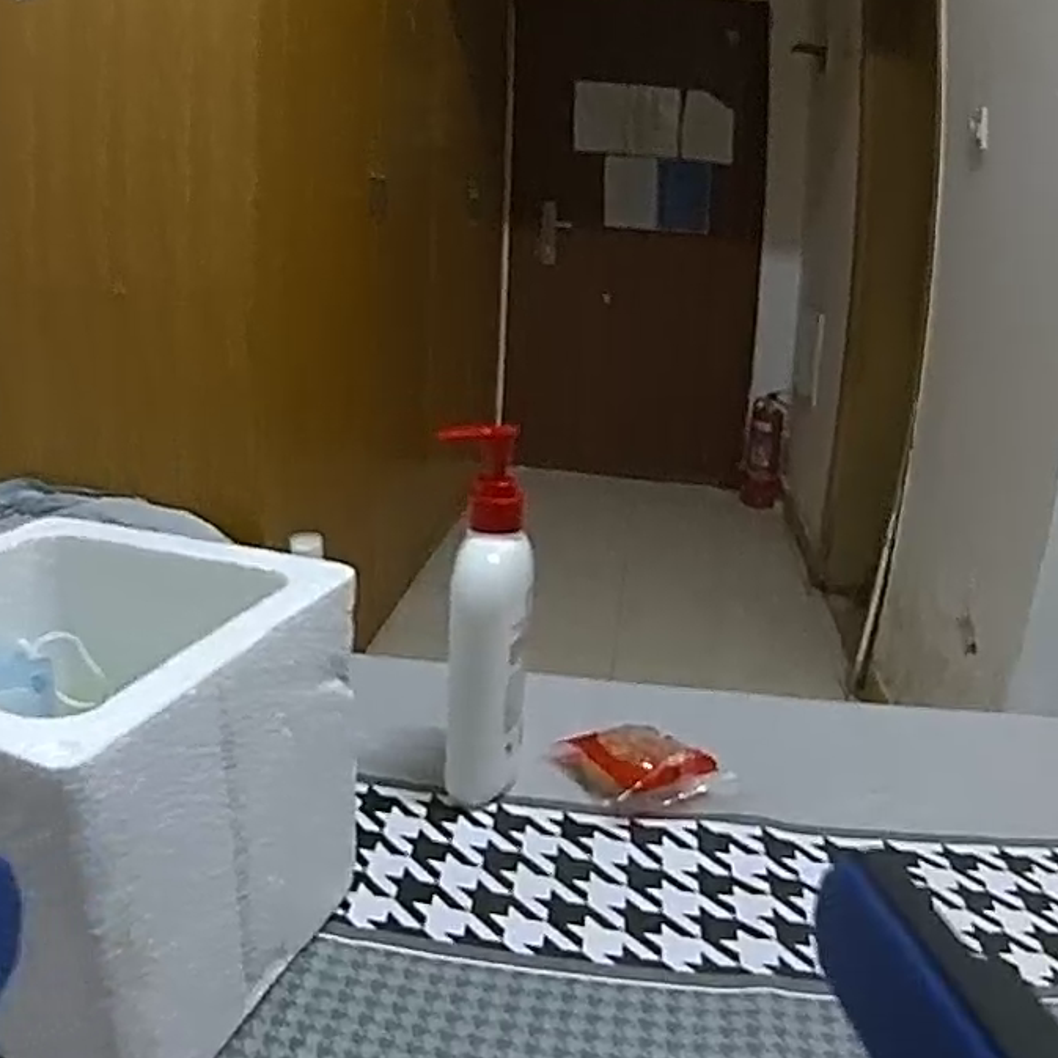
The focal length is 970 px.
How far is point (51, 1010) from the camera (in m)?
0.286
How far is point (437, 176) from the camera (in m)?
2.582
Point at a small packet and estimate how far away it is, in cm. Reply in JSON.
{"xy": [628, 764], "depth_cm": 50.9}
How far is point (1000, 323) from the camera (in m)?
1.426
